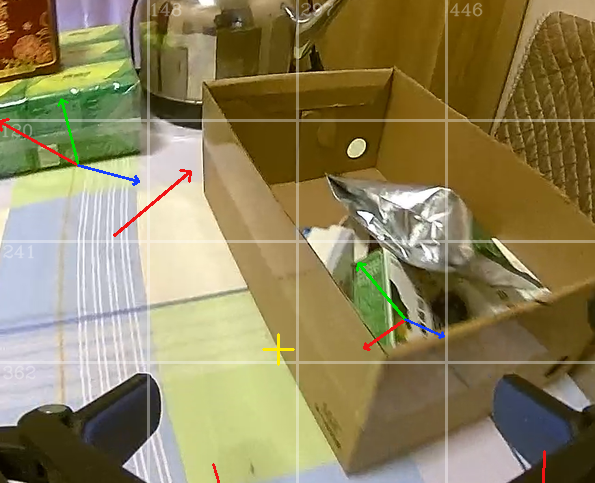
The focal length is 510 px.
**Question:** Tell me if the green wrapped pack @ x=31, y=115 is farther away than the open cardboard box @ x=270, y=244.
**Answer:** yep

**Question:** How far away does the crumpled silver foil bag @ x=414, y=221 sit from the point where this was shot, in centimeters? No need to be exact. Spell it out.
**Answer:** thirty-six centimetres

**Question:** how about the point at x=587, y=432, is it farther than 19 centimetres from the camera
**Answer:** nope

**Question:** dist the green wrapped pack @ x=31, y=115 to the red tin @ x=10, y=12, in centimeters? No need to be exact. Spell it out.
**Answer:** twelve centimetres

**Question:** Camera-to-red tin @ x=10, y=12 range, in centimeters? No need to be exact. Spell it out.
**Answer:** forty-seven centimetres

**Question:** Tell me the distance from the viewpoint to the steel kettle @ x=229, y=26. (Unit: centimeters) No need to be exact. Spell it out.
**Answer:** sixty centimetres

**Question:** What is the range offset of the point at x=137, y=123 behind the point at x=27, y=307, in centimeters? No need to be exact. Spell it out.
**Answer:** seventeen centimetres

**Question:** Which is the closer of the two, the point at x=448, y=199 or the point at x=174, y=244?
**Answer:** the point at x=448, y=199

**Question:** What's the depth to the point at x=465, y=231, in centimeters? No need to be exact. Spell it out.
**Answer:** thirty-four centimetres

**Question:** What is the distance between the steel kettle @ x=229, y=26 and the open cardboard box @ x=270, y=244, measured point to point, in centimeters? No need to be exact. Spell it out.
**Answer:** thirty-eight centimetres

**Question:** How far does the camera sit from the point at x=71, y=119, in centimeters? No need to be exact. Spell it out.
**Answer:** fifty-two centimetres

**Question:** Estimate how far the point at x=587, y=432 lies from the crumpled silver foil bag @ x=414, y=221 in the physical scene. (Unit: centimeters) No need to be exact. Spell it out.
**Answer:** twenty-nine centimetres

